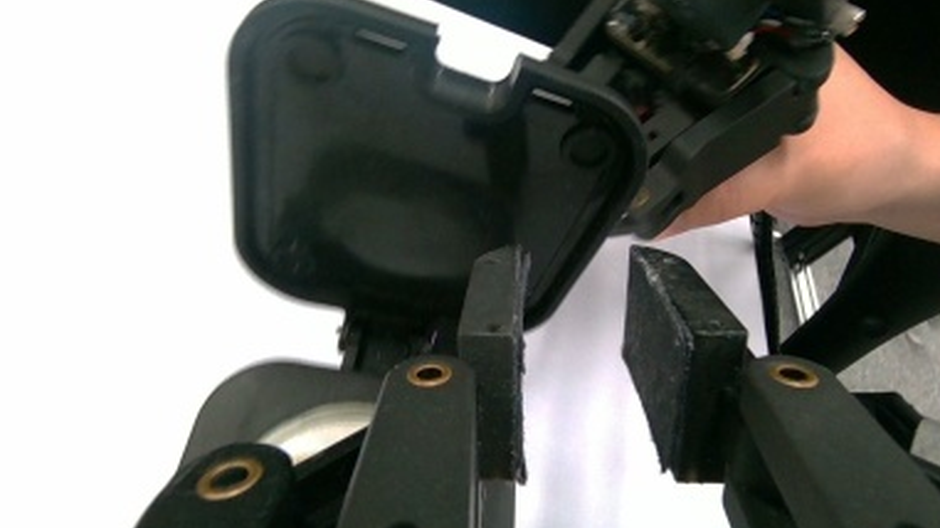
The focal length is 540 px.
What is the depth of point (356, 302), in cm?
12.9
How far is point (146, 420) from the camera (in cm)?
18.0
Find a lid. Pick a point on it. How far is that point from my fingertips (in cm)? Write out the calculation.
Where the fingertips would meet: pixel (570, 293), depth ≈ 11.2 cm
Lid: pixel (413, 166), depth ≈ 10.0 cm
Forward = object depth - fingertip depth = 10.0 - 11.2 = -1.2 cm
Right of the fingertips ≈ -3.0 cm
Down from the fingertips ≈ -2.4 cm
Total distance = sqrt(forward^2 + right^2 + down^2) = sqrt((-1.2)^2 + (-3.0)^2 + (-2.4)^2) = 4.0 cm
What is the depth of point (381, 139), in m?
0.096
